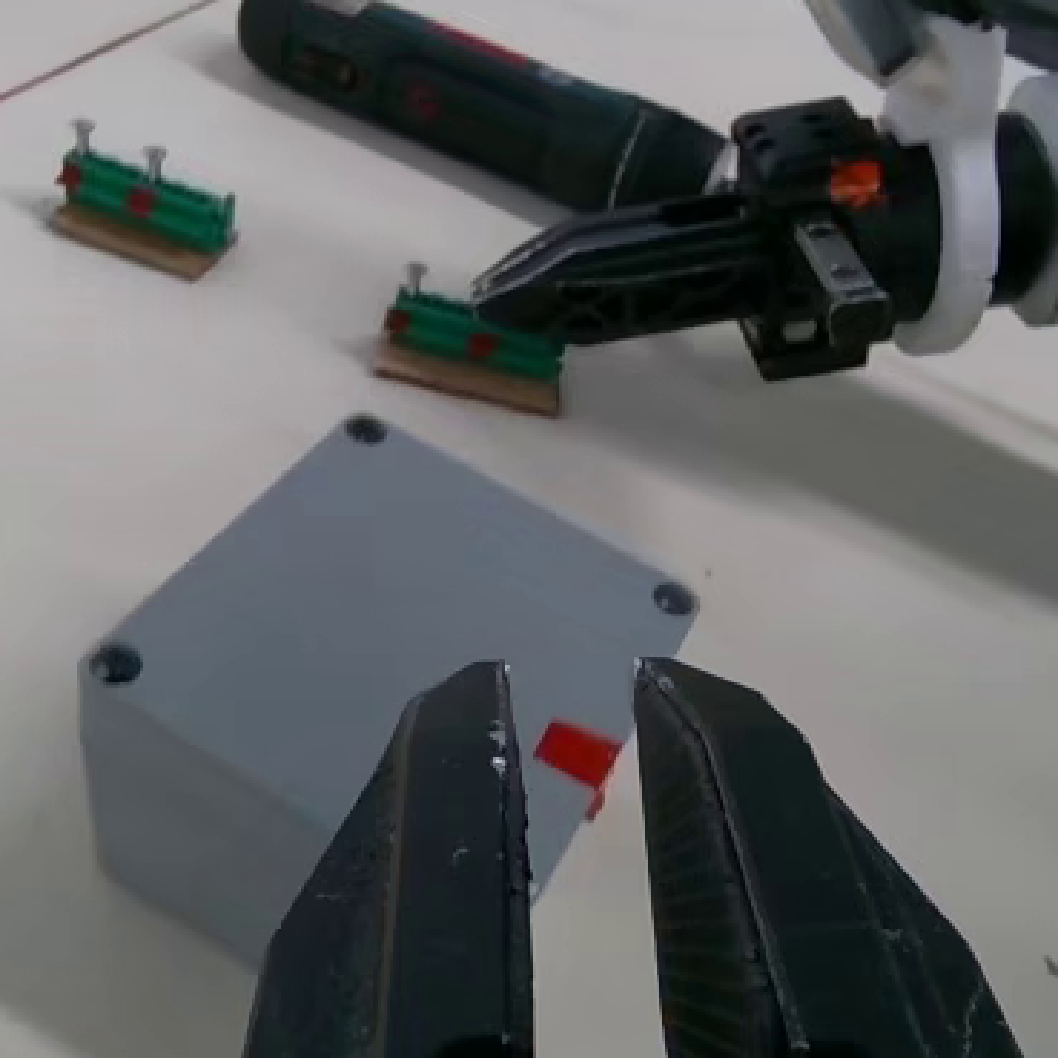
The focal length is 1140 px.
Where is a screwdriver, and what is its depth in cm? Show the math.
Pixel: (589, 147)
Edges: (456, 157), (497, 47)
Apparent size = sqrt((497 - 456)^2 + (157 - 47)^2) = 117 px
True size: about 3.5 cm
Distance from the camera = focal length * true size / apparent size = 1140 * 3.5 / 117 = 34.1 cm
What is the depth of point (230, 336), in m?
0.29
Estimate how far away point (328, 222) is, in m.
0.34
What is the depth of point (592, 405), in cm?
30.9
